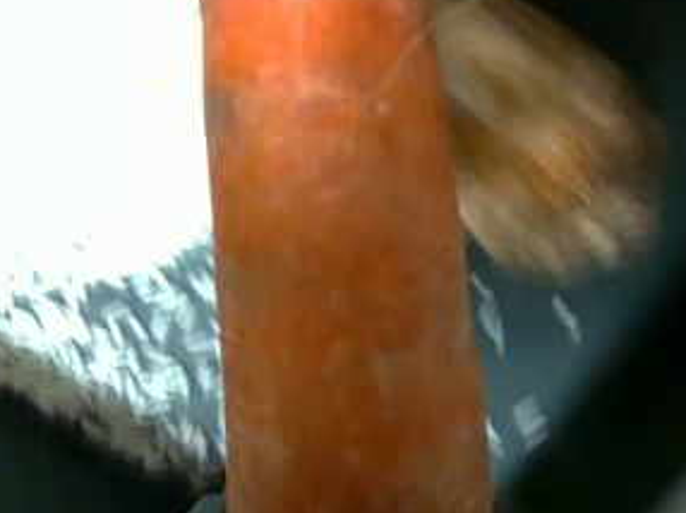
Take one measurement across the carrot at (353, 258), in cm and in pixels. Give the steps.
Real size ≈ 2.6 cm
Edges: (218, 266), (463, 253)
Size in the image = √((463 - 218)² + (266 - 253)²) = 245 px
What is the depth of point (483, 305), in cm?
16.5
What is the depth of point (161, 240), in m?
0.16
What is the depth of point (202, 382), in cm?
17.1
